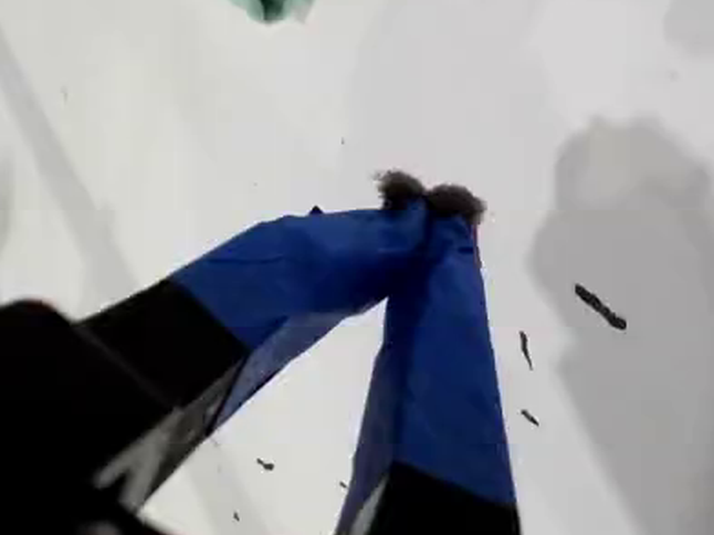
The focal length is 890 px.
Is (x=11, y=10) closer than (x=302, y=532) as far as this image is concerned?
No

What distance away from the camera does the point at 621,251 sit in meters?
0.199

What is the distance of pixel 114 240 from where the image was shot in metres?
0.411

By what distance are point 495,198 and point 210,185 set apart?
14.4cm

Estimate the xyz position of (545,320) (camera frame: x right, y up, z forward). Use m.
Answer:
(0.046, -0.013, 0.217)

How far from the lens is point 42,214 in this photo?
18.90 inches

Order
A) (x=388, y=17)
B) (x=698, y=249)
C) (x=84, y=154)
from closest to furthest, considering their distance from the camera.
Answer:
1. (x=698, y=249)
2. (x=388, y=17)
3. (x=84, y=154)

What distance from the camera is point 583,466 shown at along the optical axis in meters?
0.210

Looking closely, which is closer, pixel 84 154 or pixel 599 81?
pixel 599 81

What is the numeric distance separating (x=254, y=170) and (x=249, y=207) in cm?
1.3

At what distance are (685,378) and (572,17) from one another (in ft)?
0.286

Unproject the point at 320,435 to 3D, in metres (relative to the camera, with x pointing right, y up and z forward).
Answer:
(-0.012, -0.055, 0.294)

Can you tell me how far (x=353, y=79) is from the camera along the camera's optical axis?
0.884 feet

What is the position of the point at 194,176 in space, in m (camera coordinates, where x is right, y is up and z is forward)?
(-0.062, 0.035, 0.348)

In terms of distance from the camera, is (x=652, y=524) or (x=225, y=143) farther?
(x=225, y=143)

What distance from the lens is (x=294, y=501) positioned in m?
0.307

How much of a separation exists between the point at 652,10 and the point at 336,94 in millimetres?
109

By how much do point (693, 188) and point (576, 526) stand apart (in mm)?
85

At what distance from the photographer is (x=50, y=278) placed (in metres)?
0.477

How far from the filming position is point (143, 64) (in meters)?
0.379

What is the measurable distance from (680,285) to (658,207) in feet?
0.058

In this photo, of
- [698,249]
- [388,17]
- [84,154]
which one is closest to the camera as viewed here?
[698,249]

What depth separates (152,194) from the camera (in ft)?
1.245
